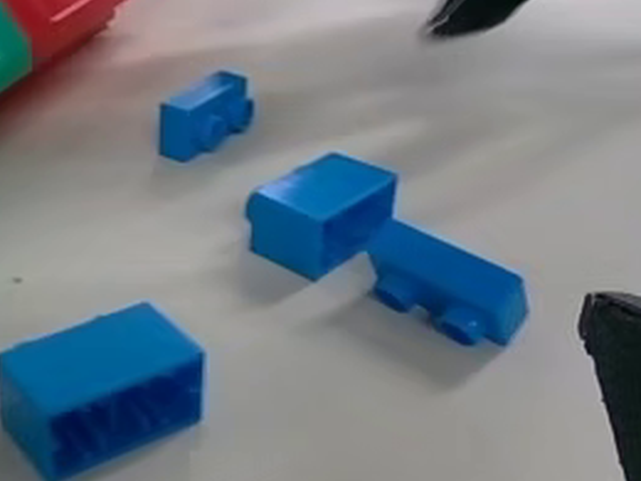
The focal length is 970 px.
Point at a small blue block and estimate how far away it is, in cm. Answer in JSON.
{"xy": [472, 297], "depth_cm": 20.4}
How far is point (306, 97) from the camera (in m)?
0.316
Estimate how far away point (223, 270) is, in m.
0.230
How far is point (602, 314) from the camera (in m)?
0.099
